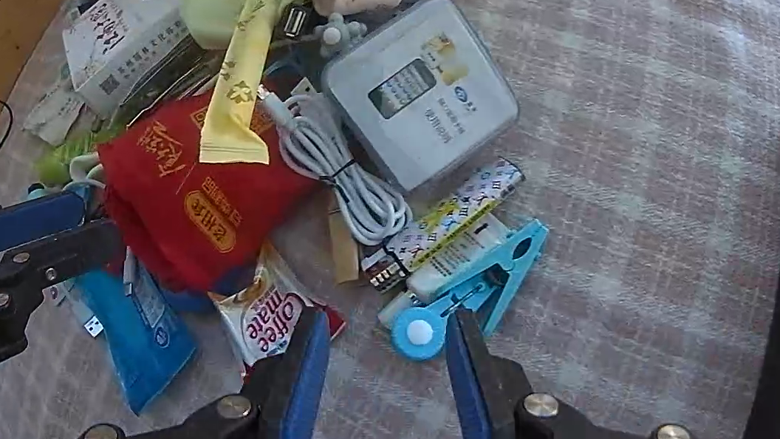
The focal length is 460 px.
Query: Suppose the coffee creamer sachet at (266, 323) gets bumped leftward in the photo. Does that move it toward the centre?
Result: no
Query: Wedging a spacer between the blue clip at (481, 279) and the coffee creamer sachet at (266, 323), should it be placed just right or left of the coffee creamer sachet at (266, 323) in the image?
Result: right
